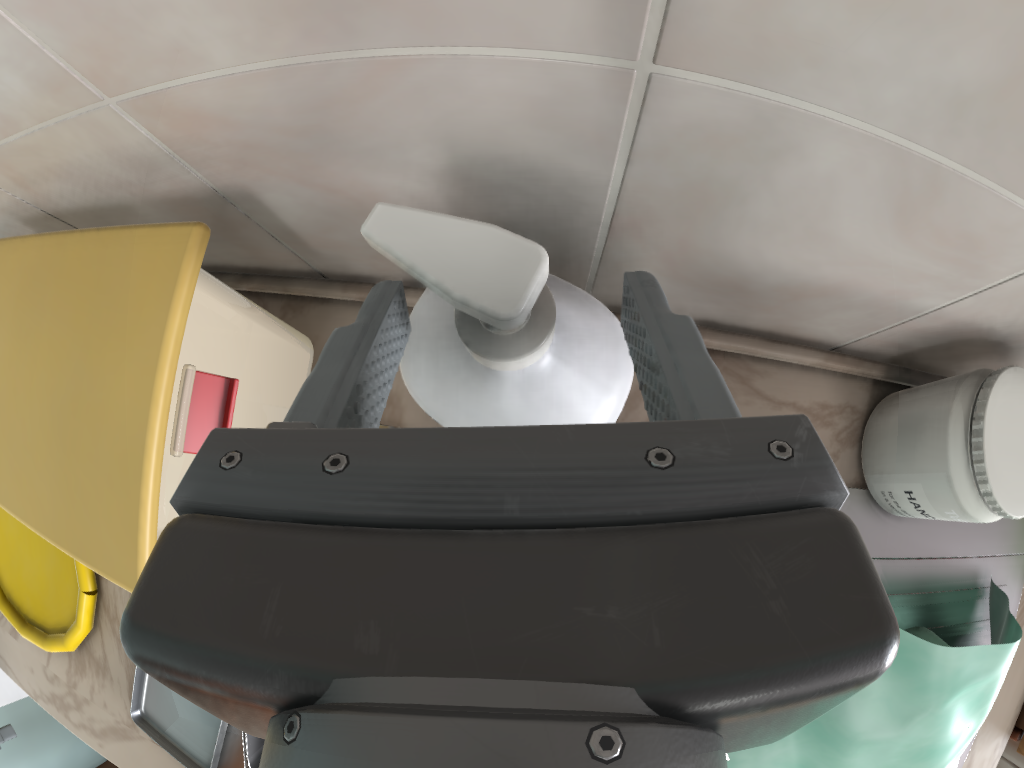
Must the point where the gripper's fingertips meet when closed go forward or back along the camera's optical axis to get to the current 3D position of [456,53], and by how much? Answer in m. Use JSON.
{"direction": "back", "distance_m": 0.044}

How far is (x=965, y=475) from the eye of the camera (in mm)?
205

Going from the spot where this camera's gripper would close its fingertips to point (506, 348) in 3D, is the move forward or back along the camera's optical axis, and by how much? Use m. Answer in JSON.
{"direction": "back", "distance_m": 0.018}

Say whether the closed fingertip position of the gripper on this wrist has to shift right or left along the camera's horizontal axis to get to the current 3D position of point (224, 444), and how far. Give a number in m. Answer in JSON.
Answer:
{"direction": "left", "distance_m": 0.053}

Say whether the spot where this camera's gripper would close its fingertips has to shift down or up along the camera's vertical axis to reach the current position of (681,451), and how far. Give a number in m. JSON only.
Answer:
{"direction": "down", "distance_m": 0.038}

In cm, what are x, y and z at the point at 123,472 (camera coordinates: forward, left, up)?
(17.2, 17.6, -4.0)

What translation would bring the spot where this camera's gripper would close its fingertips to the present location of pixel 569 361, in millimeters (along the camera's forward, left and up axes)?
(15, -20, -20)

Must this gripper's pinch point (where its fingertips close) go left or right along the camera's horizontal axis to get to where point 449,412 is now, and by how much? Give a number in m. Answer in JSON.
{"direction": "left", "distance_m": 0.025}

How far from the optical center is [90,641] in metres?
0.344

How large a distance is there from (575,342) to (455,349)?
4.4 cm

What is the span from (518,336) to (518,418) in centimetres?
4.6

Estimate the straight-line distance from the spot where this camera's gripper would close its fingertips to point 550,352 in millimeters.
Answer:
24

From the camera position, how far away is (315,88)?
0.444ft

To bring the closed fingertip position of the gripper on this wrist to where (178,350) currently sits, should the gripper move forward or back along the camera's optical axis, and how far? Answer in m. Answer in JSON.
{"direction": "forward", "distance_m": 0.023}

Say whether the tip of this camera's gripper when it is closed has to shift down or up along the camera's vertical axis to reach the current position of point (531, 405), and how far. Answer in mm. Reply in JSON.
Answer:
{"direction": "down", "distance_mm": 35}

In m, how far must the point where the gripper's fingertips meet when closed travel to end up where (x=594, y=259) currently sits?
0.116

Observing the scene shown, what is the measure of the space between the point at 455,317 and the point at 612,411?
0.257ft

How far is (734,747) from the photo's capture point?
0.061 meters

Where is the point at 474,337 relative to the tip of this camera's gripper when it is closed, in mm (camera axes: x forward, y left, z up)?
(-17, 12, -14)

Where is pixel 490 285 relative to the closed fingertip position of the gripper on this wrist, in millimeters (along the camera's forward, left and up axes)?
(-48, 6, -5)
